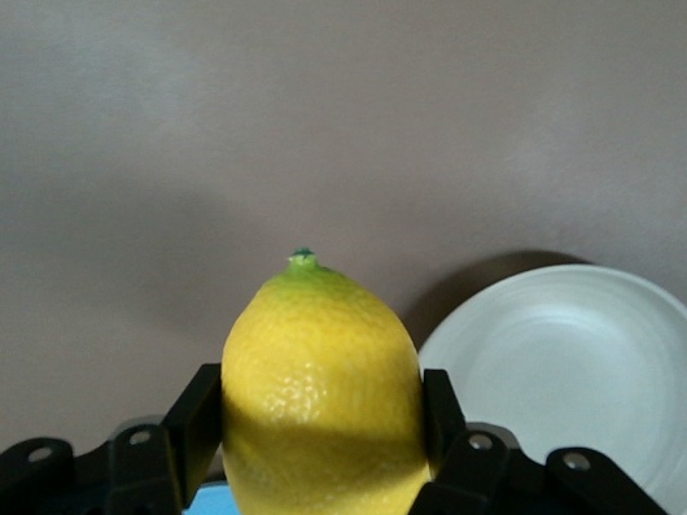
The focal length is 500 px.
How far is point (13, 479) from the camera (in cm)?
9.6
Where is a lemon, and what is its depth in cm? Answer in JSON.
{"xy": [323, 402], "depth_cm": 12.7}
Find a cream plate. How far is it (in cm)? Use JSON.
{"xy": [565, 354], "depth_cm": 30.6}
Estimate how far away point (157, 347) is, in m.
0.303
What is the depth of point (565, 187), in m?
0.300
